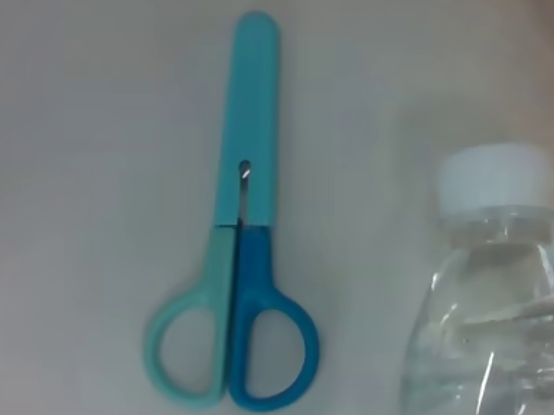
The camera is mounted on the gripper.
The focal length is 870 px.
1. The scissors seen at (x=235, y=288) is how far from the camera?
10 in
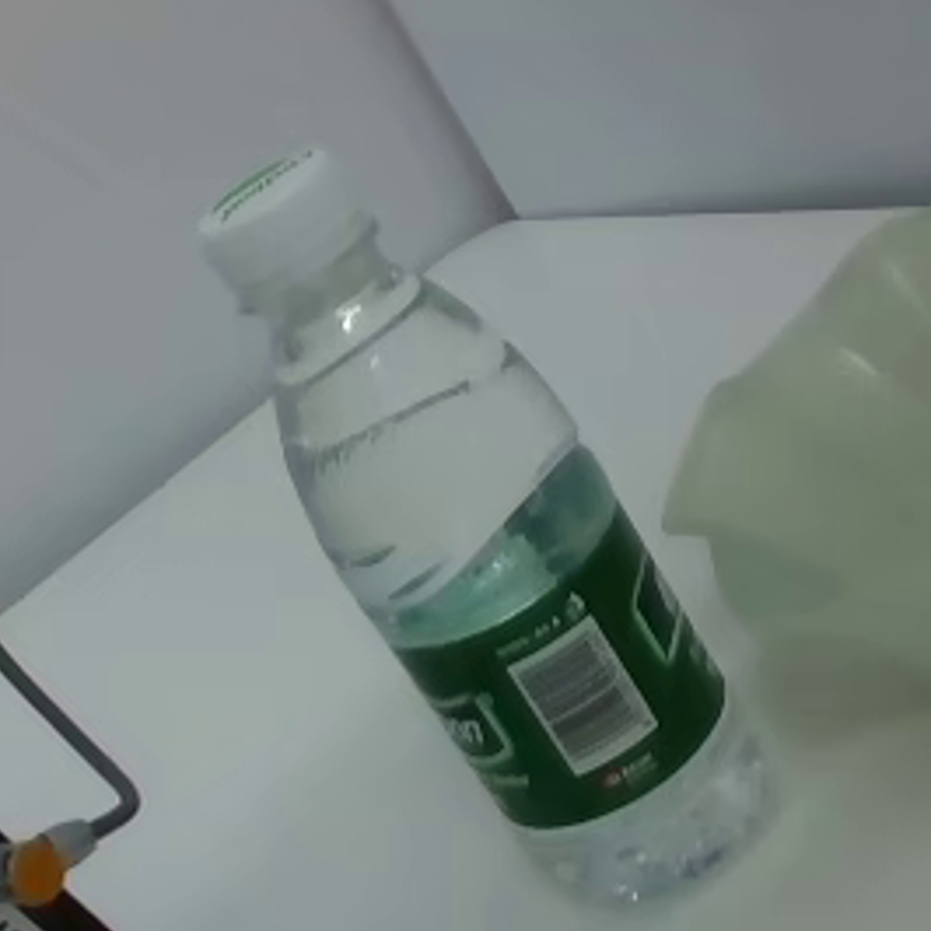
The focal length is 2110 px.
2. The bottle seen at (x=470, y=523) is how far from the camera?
17 in
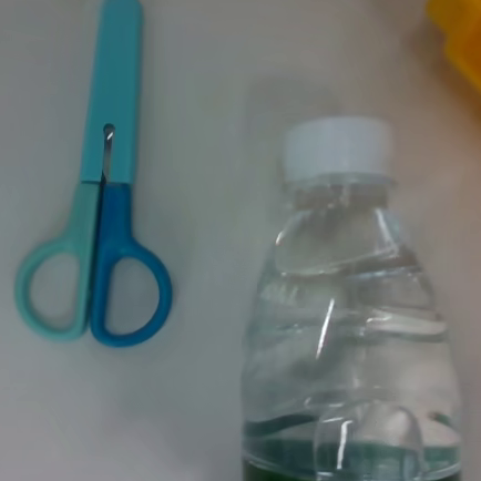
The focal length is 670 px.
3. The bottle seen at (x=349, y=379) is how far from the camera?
7 in
